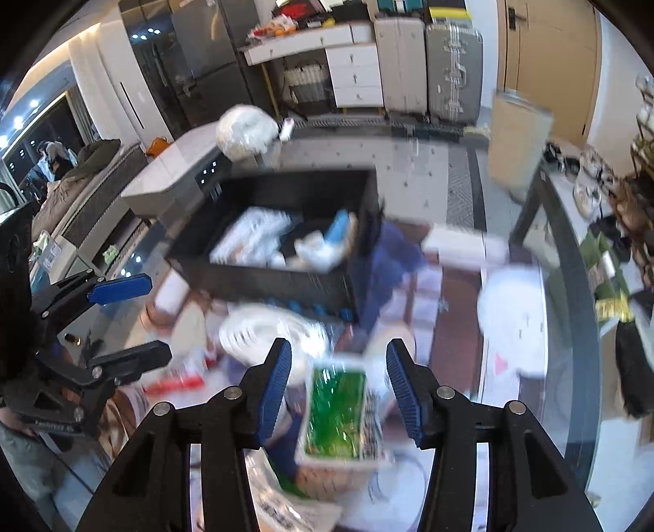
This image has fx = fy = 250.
Do you think the spot at pixel x=177, y=134 or the spot at pixel x=511, y=185 is closer to the camera?

the spot at pixel x=511, y=185

Can you tell how far the spot at pixel x=491, y=269 is from the camera in centimetres? A rough figure will do.

21 cm

Check which of the spot at pixel x=348, y=144 and the spot at pixel x=261, y=343 is farther from the camera.

the spot at pixel x=348, y=144

What is the depth value of the spot at pixel x=160, y=321 in centimetres? A rough figure will do.

24 cm

What depth would a depth sensor at the camera report for the spot at pixel x=395, y=160 in centimetres? A rough figure will do.

33 cm

